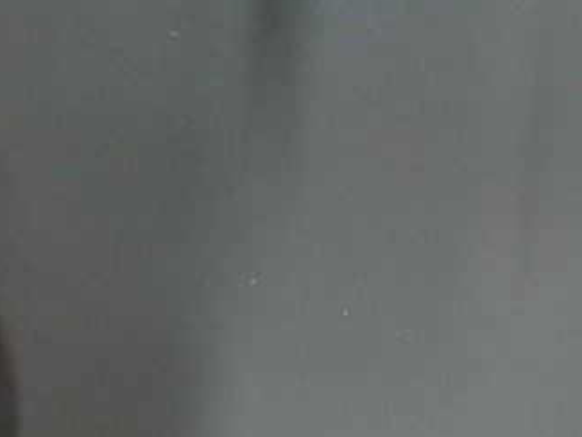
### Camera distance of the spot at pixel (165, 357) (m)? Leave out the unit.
0.334

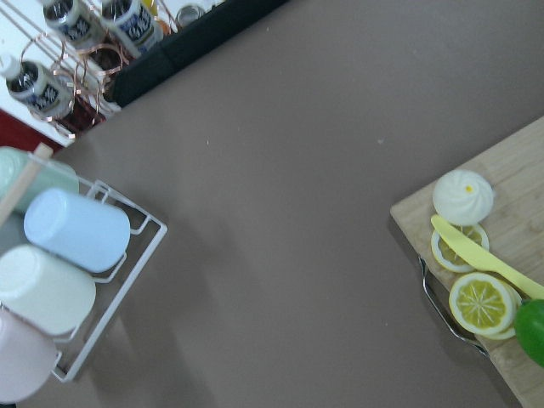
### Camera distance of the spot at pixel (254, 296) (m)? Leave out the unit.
0.477

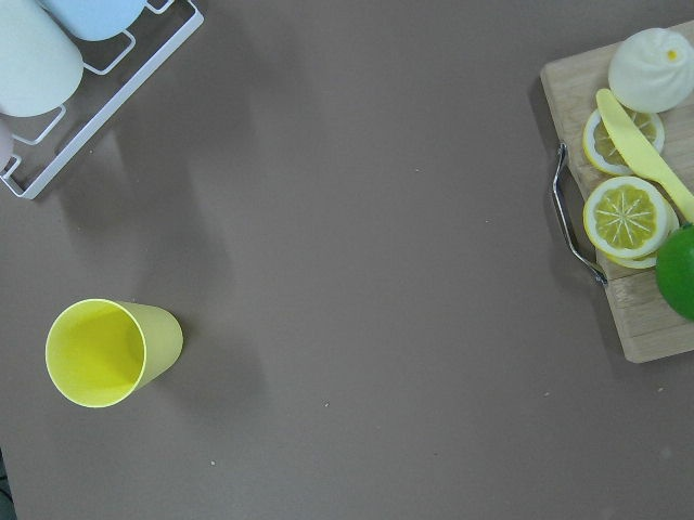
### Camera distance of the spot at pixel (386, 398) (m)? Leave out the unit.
0.406

